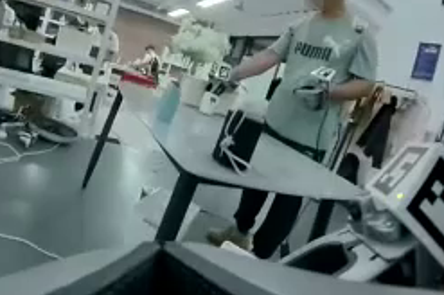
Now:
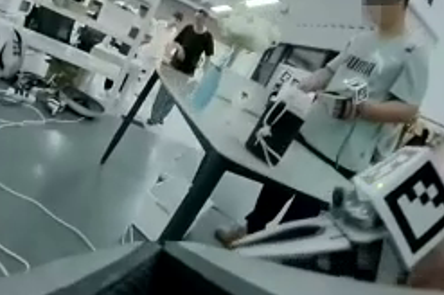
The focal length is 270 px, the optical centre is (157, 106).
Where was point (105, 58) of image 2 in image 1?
[70, 81]
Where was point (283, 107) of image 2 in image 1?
[241, 115]
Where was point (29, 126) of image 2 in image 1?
[4, 164]
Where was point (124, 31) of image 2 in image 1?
[85, 52]
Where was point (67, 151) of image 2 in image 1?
[47, 183]
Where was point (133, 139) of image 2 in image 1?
[111, 158]
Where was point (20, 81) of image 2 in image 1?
out of view
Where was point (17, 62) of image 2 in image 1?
out of view
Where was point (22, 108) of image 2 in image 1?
out of view
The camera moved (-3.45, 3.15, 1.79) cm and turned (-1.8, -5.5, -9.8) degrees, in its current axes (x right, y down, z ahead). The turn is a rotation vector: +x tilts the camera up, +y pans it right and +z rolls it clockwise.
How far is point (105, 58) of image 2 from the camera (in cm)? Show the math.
In image 1: (70, 81)
Lens distortion: small
Corrected for the turn = (70, 81) rotated by (1.8, 5.5, 9.8) degrees = (103, 61)
Disparity in y = 61 - 58 = 3 px, too small to triangulate
Depth ≈ 305.9 cm
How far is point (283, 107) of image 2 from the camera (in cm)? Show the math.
In image 1: (241, 115)
Lens distortion: too large to triangulate
Depth ≈ 49.1 cm
